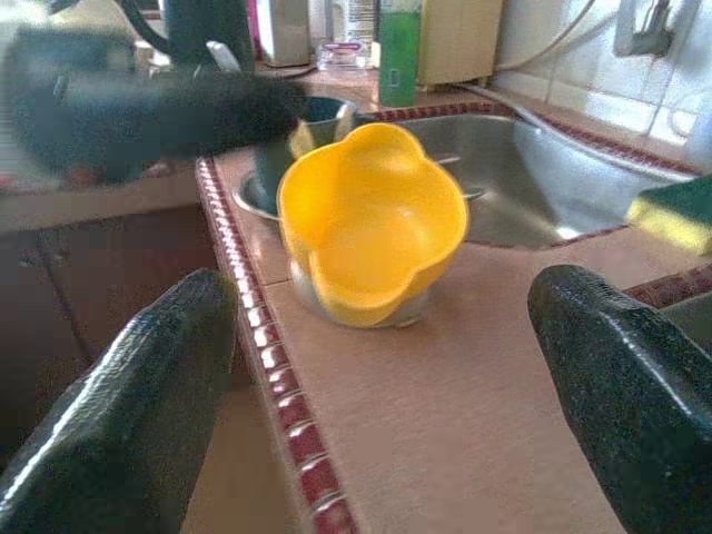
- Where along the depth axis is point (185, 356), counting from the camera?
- about 7.1 cm
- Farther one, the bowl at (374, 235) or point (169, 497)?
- the bowl at (374, 235)
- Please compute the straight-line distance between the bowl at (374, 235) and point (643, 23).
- about 48.4 cm
